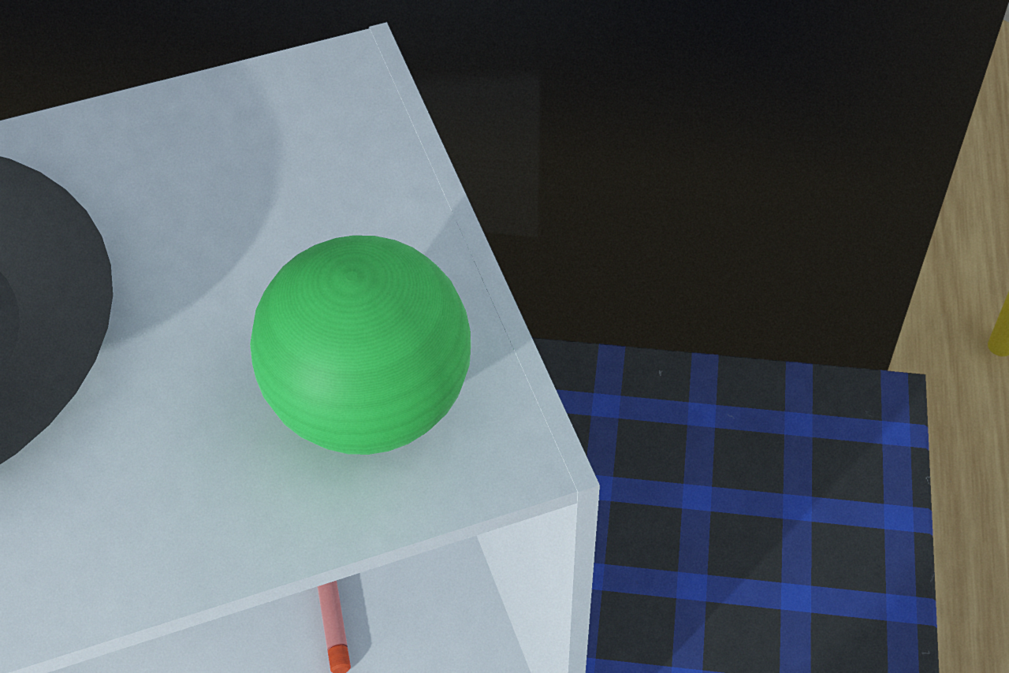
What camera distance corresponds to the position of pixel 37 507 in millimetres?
477

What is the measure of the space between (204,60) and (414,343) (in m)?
0.414

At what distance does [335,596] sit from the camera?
0.688 m

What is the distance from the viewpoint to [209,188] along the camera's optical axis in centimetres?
55.5

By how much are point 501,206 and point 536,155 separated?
1.88 inches

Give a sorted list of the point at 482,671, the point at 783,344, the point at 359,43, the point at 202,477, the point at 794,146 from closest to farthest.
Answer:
1. the point at 202,477
2. the point at 359,43
3. the point at 482,671
4. the point at 794,146
5. the point at 783,344

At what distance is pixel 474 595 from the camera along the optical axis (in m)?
0.697

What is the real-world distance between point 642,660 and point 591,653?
0.022 metres

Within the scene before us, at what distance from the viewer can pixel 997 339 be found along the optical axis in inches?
65.17

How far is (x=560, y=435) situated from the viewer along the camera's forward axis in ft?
1.609

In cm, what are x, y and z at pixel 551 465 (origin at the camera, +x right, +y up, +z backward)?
(1.5, -4.0, -48.5)

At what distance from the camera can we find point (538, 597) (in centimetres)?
60.1

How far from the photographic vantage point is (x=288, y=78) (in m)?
0.587

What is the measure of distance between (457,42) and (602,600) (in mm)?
286

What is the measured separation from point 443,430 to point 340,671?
0.218 m

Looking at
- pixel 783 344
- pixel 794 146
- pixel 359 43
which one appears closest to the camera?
pixel 359 43

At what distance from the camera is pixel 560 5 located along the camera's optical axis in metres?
0.749

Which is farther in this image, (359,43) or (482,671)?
(482,671)

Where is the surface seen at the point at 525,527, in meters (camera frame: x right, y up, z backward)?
(0.008, -0.072, -0.585)

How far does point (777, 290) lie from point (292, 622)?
1.197 ft

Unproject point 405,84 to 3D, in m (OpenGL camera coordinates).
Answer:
(-0.037, 0.095, -0.584)

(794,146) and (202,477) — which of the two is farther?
(794,146)

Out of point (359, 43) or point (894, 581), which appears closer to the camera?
point (359, 43)
